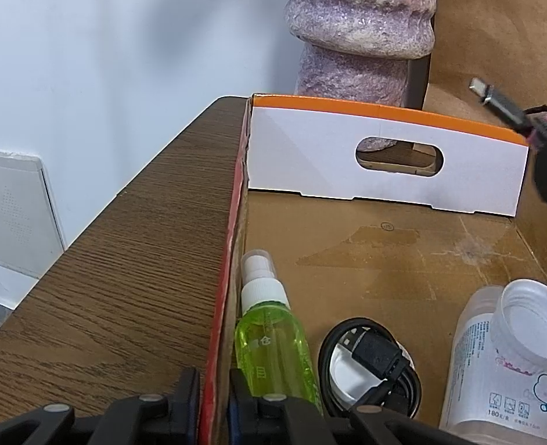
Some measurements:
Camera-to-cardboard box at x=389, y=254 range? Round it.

Around 28 centimeters.

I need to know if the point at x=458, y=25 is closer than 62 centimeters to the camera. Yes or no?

Yes

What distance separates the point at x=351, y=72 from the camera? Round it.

I'd say 35 centimeters.

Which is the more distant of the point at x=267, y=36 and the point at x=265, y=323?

The point at x=267, y=36 is farther.

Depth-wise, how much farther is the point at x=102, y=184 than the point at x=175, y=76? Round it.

About 14 centimeters further away.

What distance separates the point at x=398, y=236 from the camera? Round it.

About 29 centimeters from the camera.

